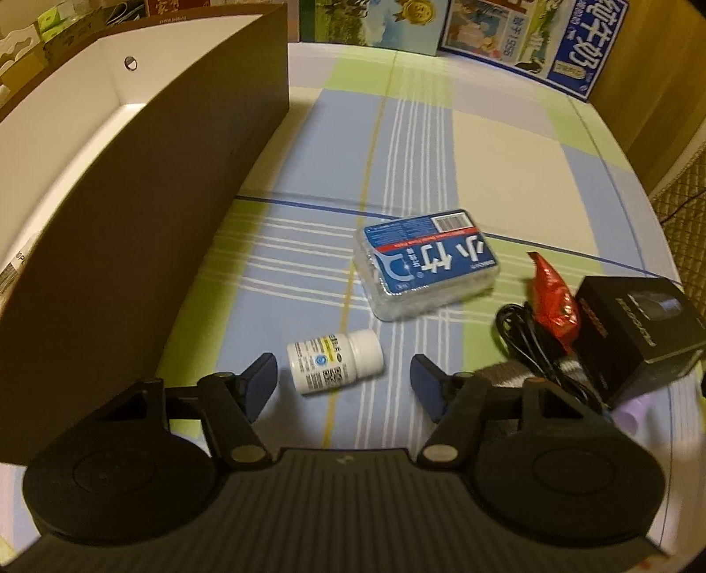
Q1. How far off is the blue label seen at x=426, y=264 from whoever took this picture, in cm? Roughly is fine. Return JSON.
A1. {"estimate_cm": 19}

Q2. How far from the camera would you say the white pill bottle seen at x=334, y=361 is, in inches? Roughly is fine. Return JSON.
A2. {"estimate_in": 6}

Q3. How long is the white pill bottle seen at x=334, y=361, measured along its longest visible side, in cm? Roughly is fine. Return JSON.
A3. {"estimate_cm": 5}

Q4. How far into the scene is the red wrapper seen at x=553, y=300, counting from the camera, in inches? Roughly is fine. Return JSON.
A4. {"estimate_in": 7}

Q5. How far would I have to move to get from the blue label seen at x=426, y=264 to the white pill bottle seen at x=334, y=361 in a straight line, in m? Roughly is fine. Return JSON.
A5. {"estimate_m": 0.08}

